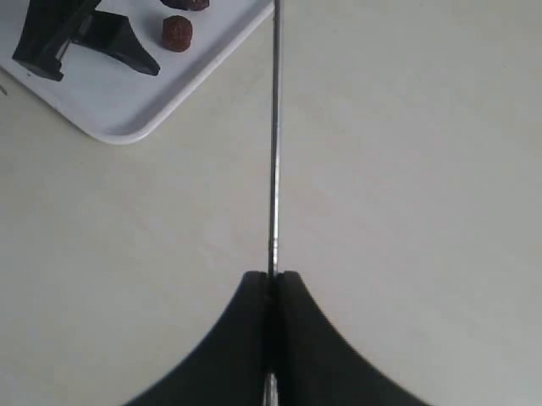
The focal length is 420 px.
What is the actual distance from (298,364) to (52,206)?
278mm

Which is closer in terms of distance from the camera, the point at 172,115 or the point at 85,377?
the point at 85,377

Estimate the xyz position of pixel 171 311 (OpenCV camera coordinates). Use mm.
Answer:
(-69, 88, 293)

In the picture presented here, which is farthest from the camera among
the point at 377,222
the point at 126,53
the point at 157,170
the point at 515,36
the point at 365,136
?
the point at 515,36

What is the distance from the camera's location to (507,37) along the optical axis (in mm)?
451

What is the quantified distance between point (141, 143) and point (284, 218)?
12.7cm

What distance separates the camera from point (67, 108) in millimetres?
320

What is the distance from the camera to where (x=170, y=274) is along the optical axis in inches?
11.83

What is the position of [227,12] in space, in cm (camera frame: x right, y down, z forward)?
(-3.8, -15.9, 38.2)

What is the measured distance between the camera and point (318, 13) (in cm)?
40.6

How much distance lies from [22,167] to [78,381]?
0.153 meters

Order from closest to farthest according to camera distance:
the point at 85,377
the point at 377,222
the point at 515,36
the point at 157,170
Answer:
the point at 85,377, the point at 157,170, the point at 377,222, the point at 515,36

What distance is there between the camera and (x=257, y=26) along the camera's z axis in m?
0.383

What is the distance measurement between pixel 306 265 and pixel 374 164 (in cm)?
11.0

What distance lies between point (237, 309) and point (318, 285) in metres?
0.236

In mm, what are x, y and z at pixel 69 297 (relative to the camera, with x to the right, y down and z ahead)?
(-134, 75, 283)

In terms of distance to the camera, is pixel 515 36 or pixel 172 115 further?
pixel 515 36

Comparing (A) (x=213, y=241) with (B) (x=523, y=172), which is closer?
(A) (x=213, y=241)

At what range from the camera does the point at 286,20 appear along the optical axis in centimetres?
39.4

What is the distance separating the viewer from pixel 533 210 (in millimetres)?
383

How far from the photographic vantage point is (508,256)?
0.362 meters

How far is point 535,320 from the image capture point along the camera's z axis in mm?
348

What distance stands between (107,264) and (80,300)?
0.093 feet
